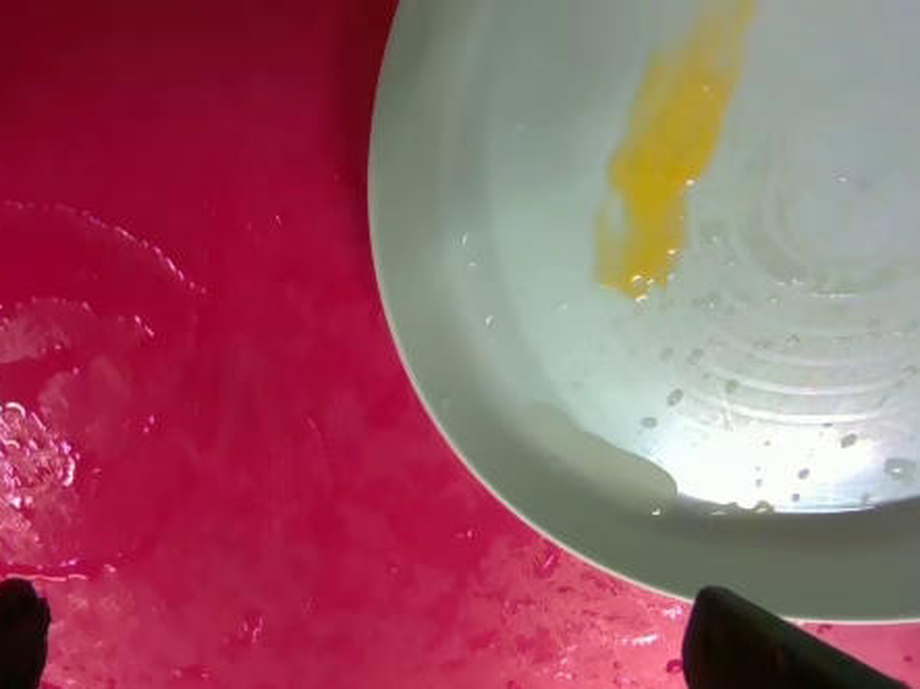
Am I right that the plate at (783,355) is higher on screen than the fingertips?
Yes
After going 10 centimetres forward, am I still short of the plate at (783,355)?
No
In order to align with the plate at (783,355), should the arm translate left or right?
Right
